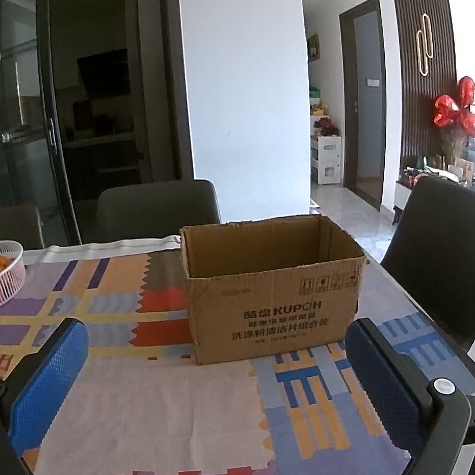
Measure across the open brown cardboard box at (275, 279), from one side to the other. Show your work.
Actual size ≈ 20.3 cm
Opposite edges: (269, 218), (283, 353)
Size in pixels = √((283 - 269)² + (353 - 218)²) = 136 px
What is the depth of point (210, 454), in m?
0.28
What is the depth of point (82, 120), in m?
3.30
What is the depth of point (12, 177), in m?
1.58
